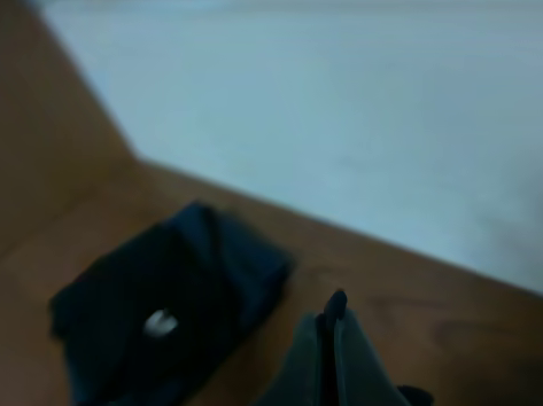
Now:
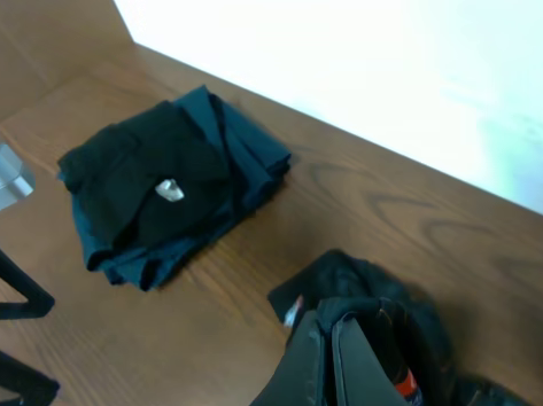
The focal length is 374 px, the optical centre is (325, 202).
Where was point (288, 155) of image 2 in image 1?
[284, 264]
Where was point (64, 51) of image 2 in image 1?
[71, 177]
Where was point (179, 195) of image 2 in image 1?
[170, 327]
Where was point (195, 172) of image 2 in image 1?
[186, 300]
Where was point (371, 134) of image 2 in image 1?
[368, 230]
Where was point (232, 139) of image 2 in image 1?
[225, 254]
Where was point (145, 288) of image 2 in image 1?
out of view
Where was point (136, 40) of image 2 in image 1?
[139, 156]
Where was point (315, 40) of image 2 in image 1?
[298, 148]
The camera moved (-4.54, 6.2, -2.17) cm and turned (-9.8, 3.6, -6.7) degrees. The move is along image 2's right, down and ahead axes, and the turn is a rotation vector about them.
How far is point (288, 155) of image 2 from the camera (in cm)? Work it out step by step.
Same point in image 1: (284, 264)
Lens distortion: small
Without the rotation = (284, 264) rotated by (9.8, -3.6, 6.7) degrees = (257, 193)
Shift in y = 193 - 155 = 38 px
Pixels from centre = 193 - 202 = -9 px
Depth = (focal length * move down - pixels from centre * move ahead) / shift = (374 * 6.2 - (-9) * (-2.17)) / 38 = (2318.8 - 19.53) / 38 = 2299.27 / 38 = 60.5 cm
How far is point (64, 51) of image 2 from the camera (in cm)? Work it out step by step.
Same point in image 1: (71, 177)
Lens distortion: small
Without the rotation = (71, 177) rotated by (9.8, -3.6, 6.7) degrees = (34, 75)
Shift in x = 34 - 64 = -30 px
Pixels from centre = 34 - 325 = -291 px
Depth = (focal length * move right - pixels from centre * move ahead) / shift = (374 * (-4.54) - (-291) * (-2.17)) / (-30) = (-1697.96 - 631.47) / (-30) = -2329.43 / (-30) = 77.6 cm
